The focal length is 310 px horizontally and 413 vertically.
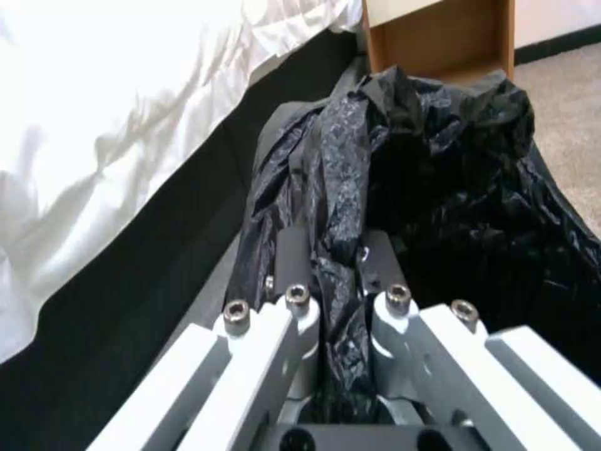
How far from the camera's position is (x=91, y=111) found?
23.1 centimetres

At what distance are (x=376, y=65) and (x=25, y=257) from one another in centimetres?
103.8

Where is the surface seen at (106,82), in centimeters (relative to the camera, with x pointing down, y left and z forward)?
(-8.5, 15.4, 24.2)

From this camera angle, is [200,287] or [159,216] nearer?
[159,216]

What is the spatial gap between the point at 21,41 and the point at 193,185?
0.216 meters

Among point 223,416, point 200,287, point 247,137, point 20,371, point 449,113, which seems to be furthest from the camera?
point 247,137

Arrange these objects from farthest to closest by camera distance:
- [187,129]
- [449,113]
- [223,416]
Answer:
[187,129], [449,113], [223,416]

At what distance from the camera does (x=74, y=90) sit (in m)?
0.221

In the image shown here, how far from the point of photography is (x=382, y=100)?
143 mm

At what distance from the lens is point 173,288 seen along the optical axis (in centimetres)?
36.4

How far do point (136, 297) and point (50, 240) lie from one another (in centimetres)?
12.2

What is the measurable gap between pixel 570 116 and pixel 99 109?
1.032m

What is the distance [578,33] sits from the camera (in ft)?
3.422

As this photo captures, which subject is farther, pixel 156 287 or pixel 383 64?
pixel 383 64

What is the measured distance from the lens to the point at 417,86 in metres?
0.163

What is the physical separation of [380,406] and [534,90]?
1176 mm

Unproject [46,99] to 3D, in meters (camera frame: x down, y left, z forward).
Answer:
(-0.064, 0.171, 0.205)

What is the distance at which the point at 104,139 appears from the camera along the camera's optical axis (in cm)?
24.0

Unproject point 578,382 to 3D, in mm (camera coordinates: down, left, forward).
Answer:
(25, -59, 64)

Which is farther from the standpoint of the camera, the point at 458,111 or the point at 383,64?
the point at 383,64

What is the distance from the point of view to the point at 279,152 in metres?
0.160

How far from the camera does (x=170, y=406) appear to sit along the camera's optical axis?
0.065 m

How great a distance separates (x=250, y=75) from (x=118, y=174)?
0.893 feet
